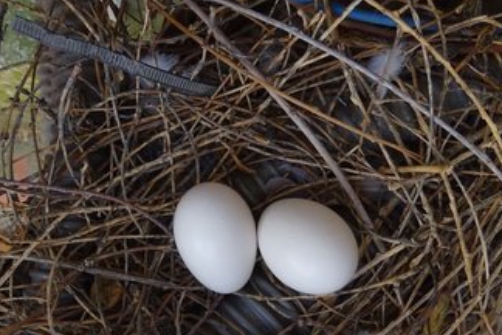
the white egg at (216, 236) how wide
About 0.027 m
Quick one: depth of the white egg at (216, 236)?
About 0.468 m
